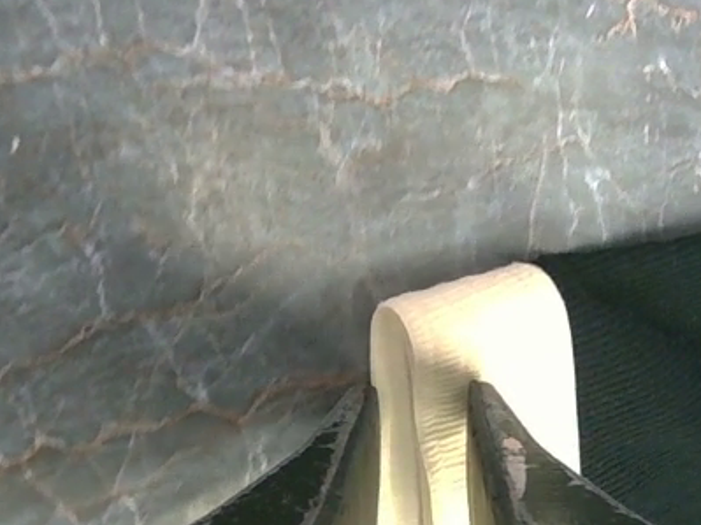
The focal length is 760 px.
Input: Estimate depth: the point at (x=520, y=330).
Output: 147 mm.
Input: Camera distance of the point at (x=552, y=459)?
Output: 98 mm.
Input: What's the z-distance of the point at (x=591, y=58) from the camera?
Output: 158 mm.
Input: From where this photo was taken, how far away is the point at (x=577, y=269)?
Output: 164 mm.
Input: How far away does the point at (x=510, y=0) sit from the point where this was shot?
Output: 146 mm.
